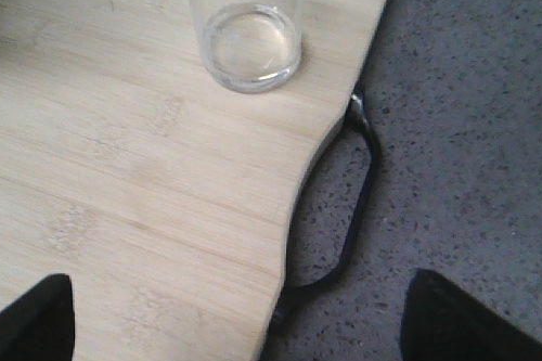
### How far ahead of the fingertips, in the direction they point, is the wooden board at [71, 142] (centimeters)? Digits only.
11.3

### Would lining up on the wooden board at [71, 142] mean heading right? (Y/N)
N

